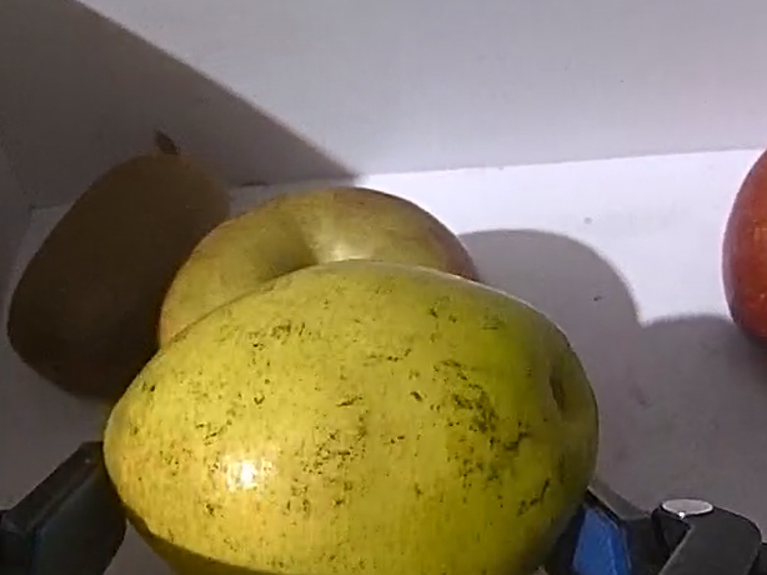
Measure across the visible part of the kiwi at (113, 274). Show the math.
True span ≈ 6.5 cm
Endpoints: (45, 377), (189, 160)
Span in the image = √((189 - 45)² + (377 - 160)²) = 260 px
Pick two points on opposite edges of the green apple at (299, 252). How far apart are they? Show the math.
True span ≈ 5.5 cm
Endpoints: (173, 279), (439, 223)
Span in the image = √((439 - 173)² + (279 - 223)²) = 272 px
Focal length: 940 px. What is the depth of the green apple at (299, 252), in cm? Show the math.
Depth = focal length · true span / span in the image = 940 · 5.5 / 272 = 19.0 cm
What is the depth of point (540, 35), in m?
0.233
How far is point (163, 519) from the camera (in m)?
0.112
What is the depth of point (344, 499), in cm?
10.2
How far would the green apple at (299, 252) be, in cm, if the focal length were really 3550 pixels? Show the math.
Depth = focal length · true span / span in the image = 3550 · 5.5 / 272 = 71.8 cm
